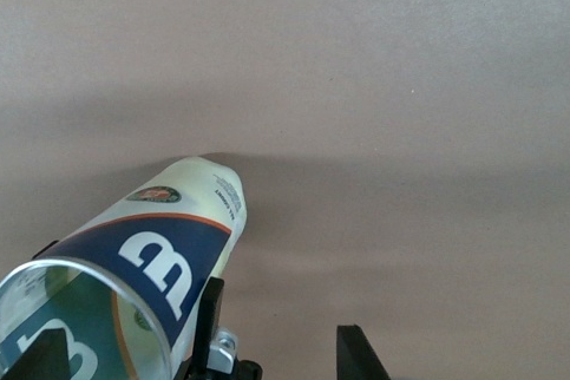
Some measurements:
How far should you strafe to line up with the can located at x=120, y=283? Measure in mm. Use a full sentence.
Seen from the wrist camera, the can located at x=120, y=283 is offset from the fingertips by 30 mm to the left.
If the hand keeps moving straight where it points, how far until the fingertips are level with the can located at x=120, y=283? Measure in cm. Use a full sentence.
Measured along the approach axis, the fingertips are short of the can located at x=120, y=283 by 0.6 cm.
